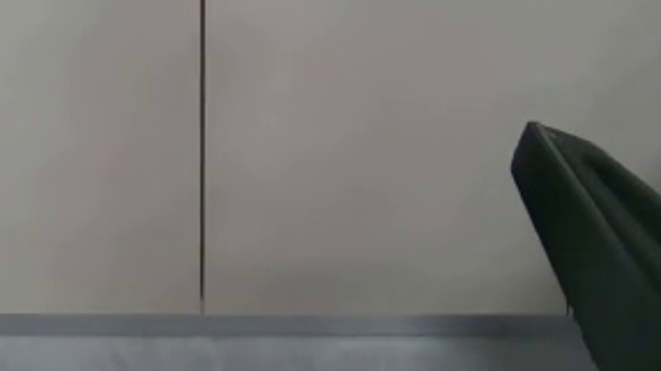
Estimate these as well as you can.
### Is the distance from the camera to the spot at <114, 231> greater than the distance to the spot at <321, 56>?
yes

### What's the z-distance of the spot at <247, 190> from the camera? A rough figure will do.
The camera is 24 inches from the spot at <247, 190>.

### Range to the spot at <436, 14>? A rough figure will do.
21 inches or so.

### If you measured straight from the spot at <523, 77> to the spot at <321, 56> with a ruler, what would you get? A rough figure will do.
Somewhere around 6 inches.

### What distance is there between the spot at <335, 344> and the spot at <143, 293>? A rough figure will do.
10 inches or so.

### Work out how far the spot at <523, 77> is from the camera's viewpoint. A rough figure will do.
Roughly 23 inches from the viewpoint.

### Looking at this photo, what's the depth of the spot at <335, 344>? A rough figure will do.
About 33 inches.

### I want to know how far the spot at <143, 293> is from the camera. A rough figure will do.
Its depth is about 27 inches.

